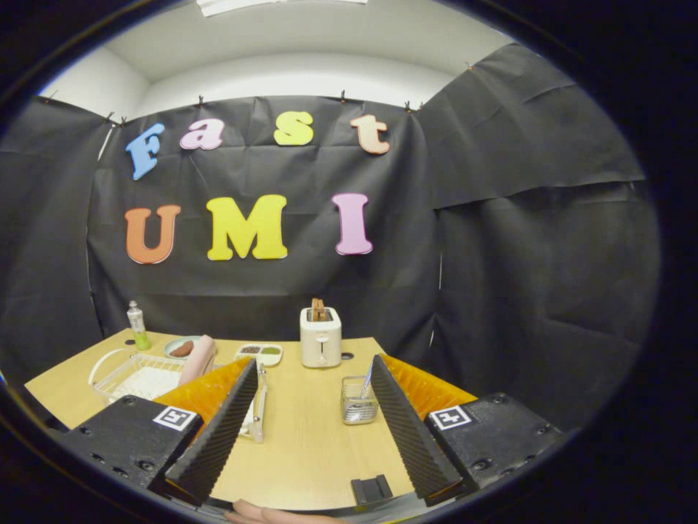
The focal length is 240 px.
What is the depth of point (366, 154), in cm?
98.1
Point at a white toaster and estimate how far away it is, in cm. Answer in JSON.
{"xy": [321, 333], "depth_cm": 64.3}
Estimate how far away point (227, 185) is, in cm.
90.3
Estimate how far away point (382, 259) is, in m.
1.020
